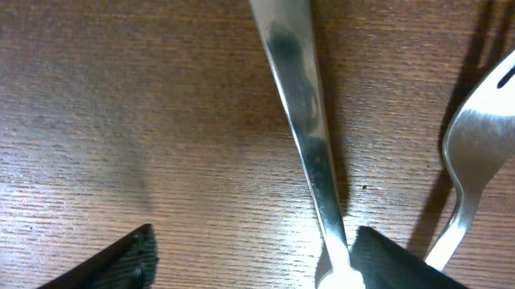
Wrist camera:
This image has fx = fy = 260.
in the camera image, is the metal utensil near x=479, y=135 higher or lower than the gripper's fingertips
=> Higher.
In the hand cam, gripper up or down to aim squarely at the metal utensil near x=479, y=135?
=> Up.
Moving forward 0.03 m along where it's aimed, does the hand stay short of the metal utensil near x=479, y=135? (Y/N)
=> N.
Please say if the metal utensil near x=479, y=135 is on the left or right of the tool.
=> Right.
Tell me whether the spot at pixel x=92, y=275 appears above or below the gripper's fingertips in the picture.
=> Below.
